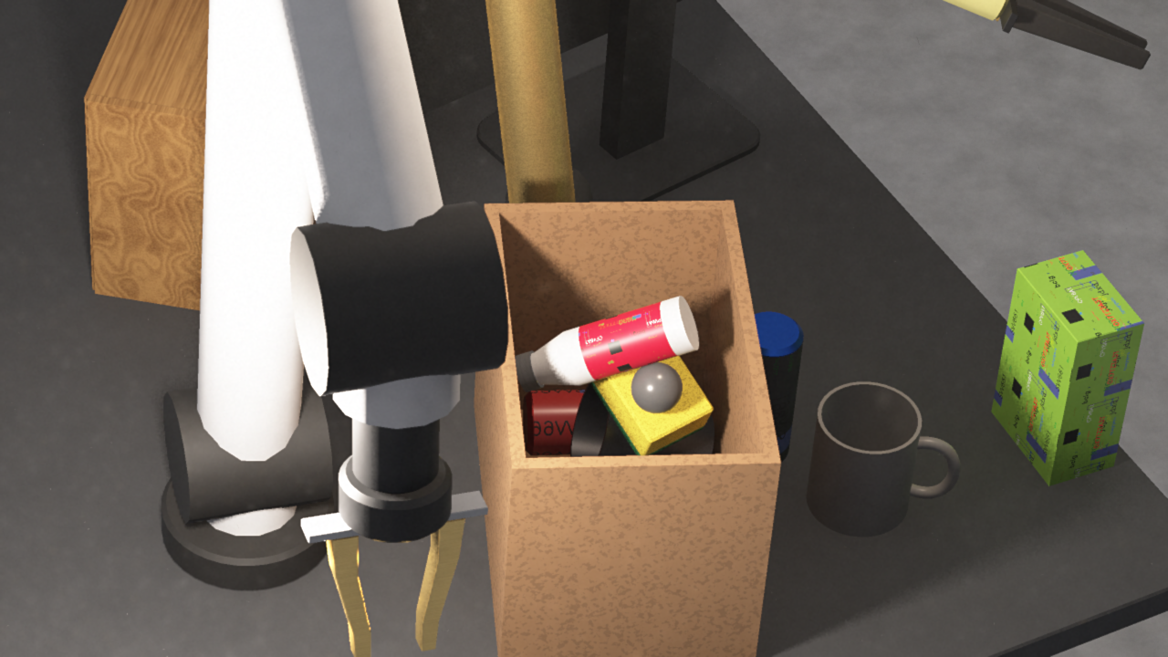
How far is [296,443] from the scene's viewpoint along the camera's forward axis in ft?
9.459

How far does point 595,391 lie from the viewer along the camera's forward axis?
302.2 cm

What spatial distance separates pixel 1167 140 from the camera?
4.458 metres

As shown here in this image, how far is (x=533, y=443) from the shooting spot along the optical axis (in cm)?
303.6

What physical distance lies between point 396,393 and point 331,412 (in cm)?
81.6

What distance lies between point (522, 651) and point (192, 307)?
19.35 inches

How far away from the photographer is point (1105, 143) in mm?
4448

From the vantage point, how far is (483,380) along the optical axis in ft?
9.868

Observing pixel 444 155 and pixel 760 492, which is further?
pixel 444 155

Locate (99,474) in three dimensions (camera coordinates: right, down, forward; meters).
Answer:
(-0.393, 0.119, 3.026)

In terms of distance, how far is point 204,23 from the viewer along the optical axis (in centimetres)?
313.0

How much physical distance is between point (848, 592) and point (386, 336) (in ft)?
2.718

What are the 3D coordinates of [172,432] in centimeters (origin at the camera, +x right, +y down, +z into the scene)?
(-32.1, 8.2, 291.0)

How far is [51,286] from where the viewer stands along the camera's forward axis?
3191 millimetres

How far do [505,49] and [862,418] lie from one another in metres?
0.420

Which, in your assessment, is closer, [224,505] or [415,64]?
[224,505]

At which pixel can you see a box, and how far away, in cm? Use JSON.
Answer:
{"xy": [1067, 367], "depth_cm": 299.7}

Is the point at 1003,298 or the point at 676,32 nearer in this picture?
the point at 676,32

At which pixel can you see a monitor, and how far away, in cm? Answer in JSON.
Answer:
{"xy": [611, 108], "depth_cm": 331.6}
